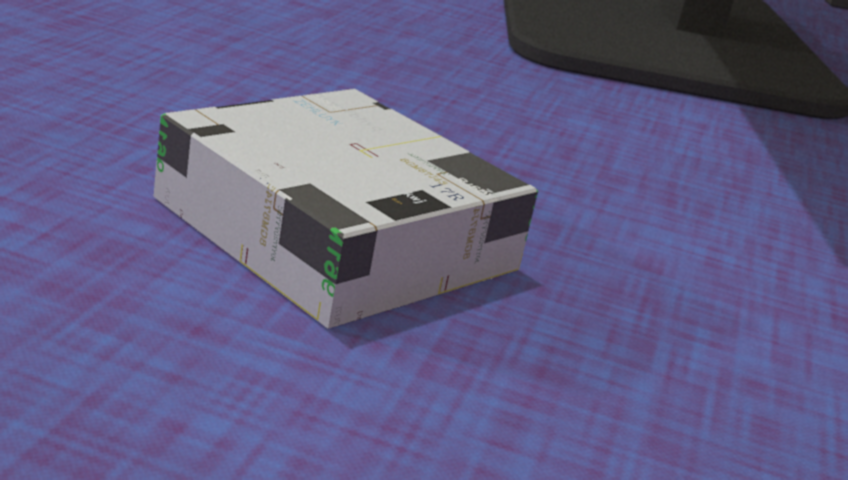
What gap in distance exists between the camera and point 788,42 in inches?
24.74

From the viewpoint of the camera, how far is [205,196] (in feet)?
1.048

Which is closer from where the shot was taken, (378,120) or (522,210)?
(522,210)

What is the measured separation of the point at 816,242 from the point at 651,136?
0.094 metres

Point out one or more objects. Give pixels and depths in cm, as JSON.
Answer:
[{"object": "box", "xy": [341, 201], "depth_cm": 29.6}]

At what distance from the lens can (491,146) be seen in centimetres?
43.0

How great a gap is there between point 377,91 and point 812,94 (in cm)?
21.6

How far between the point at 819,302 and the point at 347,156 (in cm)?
15.5

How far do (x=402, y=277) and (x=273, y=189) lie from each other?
0.133ft

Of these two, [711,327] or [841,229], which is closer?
[711,327]

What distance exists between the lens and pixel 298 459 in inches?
9.55

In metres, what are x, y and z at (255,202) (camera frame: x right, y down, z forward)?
(-0.044, -0.010, 0.303)

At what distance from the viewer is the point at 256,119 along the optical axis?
0.337 metres

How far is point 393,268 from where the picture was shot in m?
0.298

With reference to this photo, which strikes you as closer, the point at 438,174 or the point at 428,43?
the point at 438,174

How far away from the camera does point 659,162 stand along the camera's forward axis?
0.448m

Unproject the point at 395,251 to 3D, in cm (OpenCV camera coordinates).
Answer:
(-0.7, 0.3, 29.6)

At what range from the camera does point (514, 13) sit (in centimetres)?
57.5
